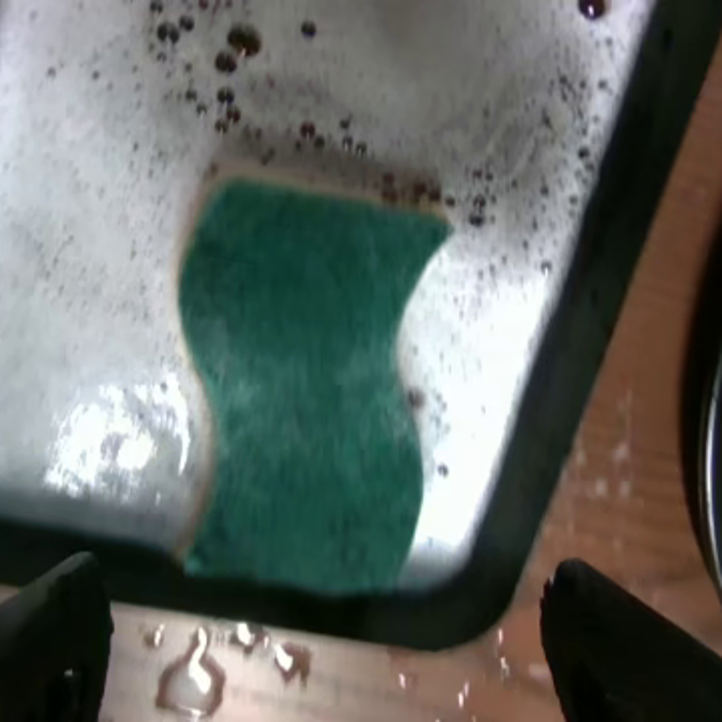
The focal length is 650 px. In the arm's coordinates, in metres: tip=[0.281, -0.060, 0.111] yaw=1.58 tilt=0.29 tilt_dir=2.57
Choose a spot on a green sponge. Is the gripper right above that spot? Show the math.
Green sponge: at (307, 261)
Where the gripper would land: (270, 413)
Gap right in the picture ≈ 0.010 m
Gap up in the picture ≈ 0.042 m
Picture right, in the arm's axes = (cos(yaw), sin(yaw)) = (cos(1.58), sin(1.58)) = (-0.009, 1.000)
Picture up, in the arm's axes = (-sin(yaw), cos(yaw)) = (-1.000, -0.009)
Move = gap right · picture right + gap up · picture up = 0.010 · (-0.009, 1.000) + 0.042 · (-1.000, -0.009) = (-0.042, 0.010) m
Target = tip + move = (0.281, -0.060) + (-0.042, 0.010) = (0.239, -0.050) m
Distance to move = √((-0.042)² + 0.010²) = 0.043 m
Lined up (within 0.02 m)? 0.043 ≥ 0.02, so no
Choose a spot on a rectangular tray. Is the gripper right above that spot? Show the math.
Rectangular tray: at (512, 101)
Where the gripper would land: (270, 413)
Gap right in the picture ≈ 0.073 m
Gap up in the picture ≈ 0.088 m
Picture right, in the arm's axes = (cos(yaw), sin(yaw)) = (cos(1.58), sin(1.58)) = (-0.009, 1.000)
Picture up, in the arm's axes = (-sin(yaw), cos(yaw)) = (-1.000, -0.009)
Move = gap right · picture right + gap up · picture up = 0.073 · (-0.009, 1.000) + 0.088 · (-1.000, -0.009) = (-0.089, 0.072) m
Target = tip + move = (0.281, -0.060) + (-0.089, 0.072) = (0.192, 0.012) m
Distance to move = √((-0.089)² + 0.072²) = 0.114 m
Lined up (within 0.02 m)? 0.114 ≥ 0.02, so no
